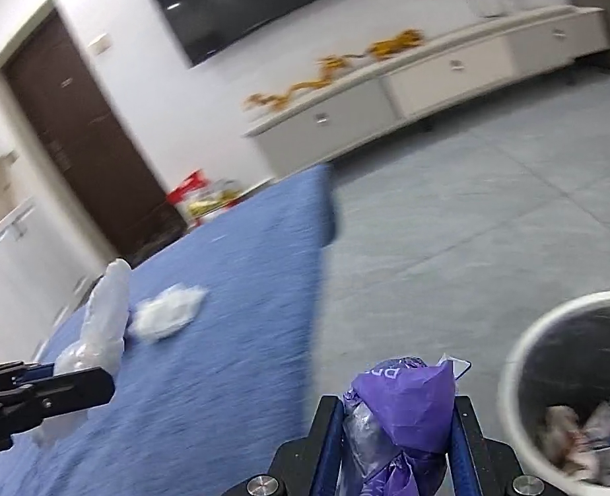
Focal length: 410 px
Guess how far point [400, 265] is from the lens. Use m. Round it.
1.1
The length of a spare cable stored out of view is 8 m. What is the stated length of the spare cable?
8 m
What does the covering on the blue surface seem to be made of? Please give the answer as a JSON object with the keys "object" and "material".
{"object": "blue covering", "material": "fabric"}
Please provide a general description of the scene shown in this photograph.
The photograph shows a tilted view of an indoor room with a grey tiled floor, a surface covered in blue fabric, and a long low cabinet beneath a wall-mounted screen. In the foreground, a dark gripper holds a crumpled purple and clear wrapper near a round bin with a pale rim. Another gripper at the left edge is close to a whitish, translucent item, and a dark brown door stands in the background.
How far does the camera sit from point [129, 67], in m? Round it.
1.8
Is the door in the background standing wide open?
No, the door appears to be closed.
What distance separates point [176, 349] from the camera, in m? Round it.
0.3
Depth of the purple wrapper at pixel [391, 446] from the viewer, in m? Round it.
0.1
